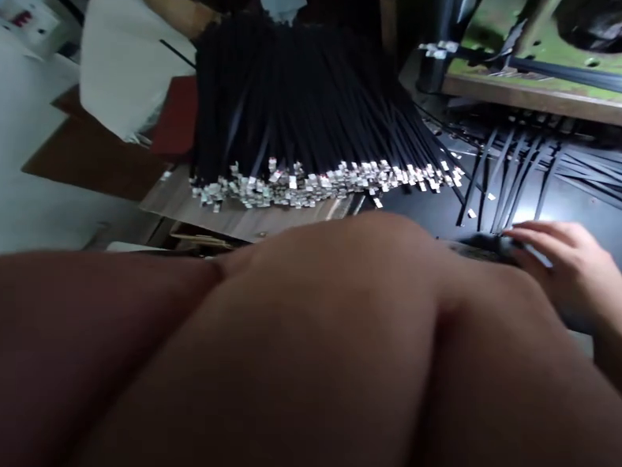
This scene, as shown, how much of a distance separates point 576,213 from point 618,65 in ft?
0.680

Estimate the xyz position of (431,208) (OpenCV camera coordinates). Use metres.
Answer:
(0.163, -0.046, 0.306)

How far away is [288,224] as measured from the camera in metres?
0.358

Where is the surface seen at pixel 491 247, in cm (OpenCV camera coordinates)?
(23.2, 2.5, 27.0)

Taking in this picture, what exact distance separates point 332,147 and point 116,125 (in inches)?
24.82

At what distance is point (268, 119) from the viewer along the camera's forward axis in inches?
11.54

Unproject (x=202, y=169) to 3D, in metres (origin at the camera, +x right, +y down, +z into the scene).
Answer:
(-0.127, -0.107, 0.352)

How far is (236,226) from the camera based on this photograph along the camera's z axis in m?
0.383

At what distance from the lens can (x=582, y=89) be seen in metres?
0.163

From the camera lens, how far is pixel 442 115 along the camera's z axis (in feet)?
1.063

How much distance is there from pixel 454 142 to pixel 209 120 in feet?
1.078

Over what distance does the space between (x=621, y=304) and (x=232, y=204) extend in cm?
45.4

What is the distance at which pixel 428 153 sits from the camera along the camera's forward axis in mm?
298

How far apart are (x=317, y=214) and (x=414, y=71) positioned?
1.130ft

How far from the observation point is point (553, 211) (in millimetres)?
254

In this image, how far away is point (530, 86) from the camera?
180mm

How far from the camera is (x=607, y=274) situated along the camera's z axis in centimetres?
14.7
